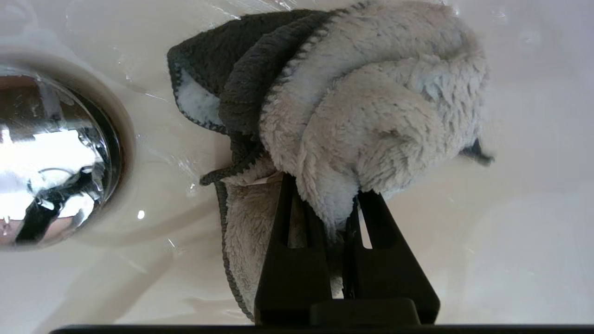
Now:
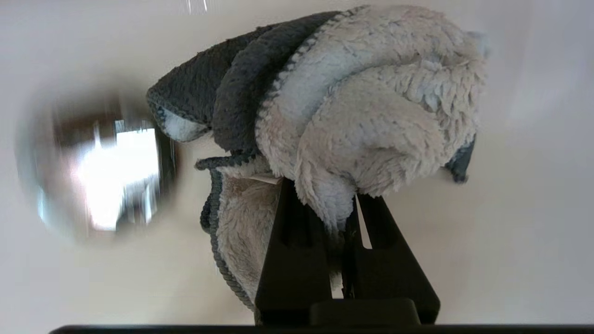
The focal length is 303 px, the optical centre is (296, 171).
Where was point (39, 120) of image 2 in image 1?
out of view
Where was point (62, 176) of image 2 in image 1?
out of view
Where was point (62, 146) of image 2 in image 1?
out of view
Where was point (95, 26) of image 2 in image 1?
out of view
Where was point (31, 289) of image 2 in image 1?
out of view
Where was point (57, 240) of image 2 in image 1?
out of view
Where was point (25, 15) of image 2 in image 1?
out of view
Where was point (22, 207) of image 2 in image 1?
out of view
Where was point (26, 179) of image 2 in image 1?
out of view
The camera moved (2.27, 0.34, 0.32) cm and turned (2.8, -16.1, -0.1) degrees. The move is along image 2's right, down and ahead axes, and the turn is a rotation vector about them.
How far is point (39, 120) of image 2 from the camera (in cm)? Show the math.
Same point in image 1: out of view, so can't triangulate
Estimated depth: about 14.8 cm
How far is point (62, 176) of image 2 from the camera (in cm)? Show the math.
Same point in image 1: out of view, so can't triangulate
Estimated depth: about 15.0 cm
